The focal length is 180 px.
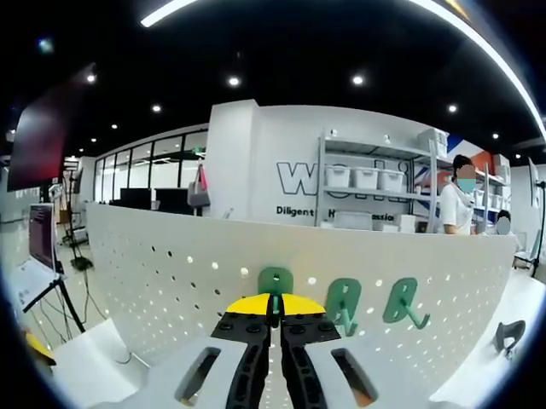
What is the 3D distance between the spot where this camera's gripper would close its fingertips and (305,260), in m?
0.024

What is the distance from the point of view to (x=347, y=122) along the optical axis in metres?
2.318

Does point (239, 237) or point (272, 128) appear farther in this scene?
point (272, 128)

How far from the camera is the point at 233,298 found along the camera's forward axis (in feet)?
0.446

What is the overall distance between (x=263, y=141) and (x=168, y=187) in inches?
95.87

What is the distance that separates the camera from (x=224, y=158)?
7.871 ft

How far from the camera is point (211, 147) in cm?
243.5

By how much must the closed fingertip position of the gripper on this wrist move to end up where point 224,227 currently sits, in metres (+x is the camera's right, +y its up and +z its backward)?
(-0.049, 0.043, -0.003)

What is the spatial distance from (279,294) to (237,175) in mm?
2373

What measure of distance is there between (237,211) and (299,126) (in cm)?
153.3

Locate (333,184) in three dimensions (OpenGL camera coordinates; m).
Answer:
(0.637, 0.293, -1.894)

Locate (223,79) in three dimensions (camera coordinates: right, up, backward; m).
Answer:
(-0.854, 2.137, -2.268)

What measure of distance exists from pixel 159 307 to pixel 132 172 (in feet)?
17.882

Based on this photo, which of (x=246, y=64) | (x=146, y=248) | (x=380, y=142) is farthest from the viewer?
(x=246, y=64)

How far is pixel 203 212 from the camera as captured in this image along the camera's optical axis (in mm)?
2512

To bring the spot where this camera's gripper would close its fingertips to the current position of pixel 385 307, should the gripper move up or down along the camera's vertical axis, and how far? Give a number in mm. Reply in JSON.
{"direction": "down", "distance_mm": 22}

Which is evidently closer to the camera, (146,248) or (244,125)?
(146,248)

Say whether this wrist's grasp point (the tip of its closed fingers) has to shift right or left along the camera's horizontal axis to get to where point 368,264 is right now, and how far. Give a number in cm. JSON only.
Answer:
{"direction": "right", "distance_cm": 5.5}

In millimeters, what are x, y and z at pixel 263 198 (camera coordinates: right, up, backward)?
(-183, 178, -2629)

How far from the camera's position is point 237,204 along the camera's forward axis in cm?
240.3

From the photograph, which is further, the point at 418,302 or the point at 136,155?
the point at 136,155

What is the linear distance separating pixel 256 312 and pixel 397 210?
111.09 inches

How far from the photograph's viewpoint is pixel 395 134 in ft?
7.154

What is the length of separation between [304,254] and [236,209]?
2.354 metres

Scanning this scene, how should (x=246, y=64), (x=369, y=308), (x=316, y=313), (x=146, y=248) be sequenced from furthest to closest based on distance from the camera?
(x=246, y=64)
(x=146, y=248)
(x=369, y=308)
(x=316, y=313)

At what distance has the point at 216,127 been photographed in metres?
2.403

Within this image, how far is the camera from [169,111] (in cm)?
300.0
